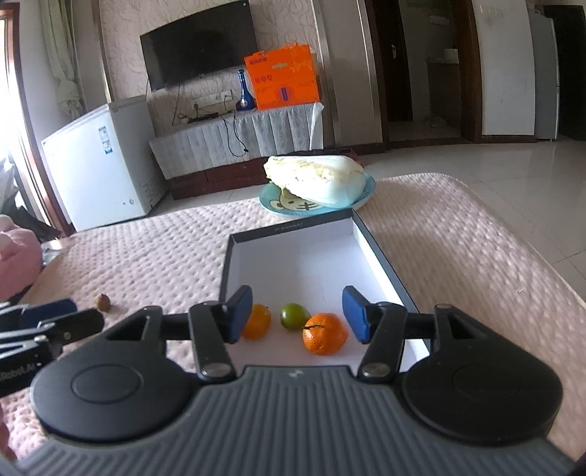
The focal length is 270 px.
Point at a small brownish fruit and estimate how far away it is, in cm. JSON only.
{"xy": [103, 301], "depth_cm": 31.5}
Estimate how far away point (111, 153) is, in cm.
148.3
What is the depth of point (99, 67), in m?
1.636
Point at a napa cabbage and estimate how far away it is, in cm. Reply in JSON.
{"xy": [317, 178], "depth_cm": 42.4}
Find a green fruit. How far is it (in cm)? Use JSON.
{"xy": [294, 316], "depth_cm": 24.9}
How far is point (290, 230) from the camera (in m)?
0.371
